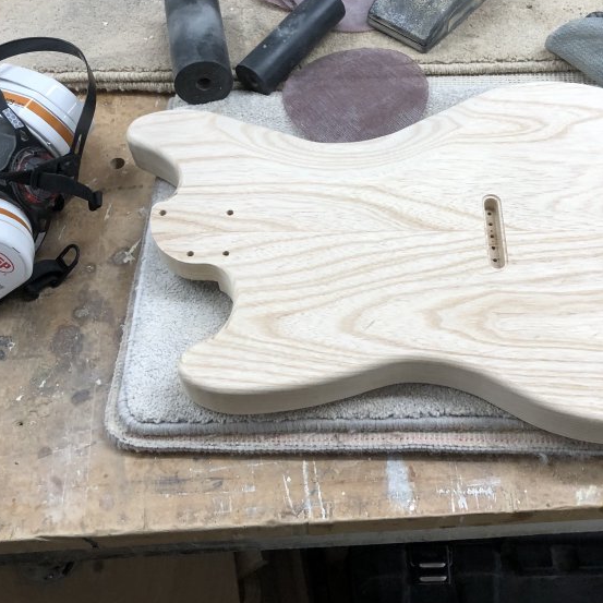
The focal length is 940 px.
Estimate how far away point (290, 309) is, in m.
0.578
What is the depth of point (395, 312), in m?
0.576
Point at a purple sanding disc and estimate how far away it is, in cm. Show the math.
Pixel: (356, 95)
Edges: (285, 105), (427, 85)
Size in the image = √((427 − 285)² + (105 − 85)²) = 143 px
Physical size ≈ 11.0 cm
Distance = focal length × physical size ÷ size in the image = 940 × 11.0 ÷ 143 = 72.3 cm
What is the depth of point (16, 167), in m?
0.634
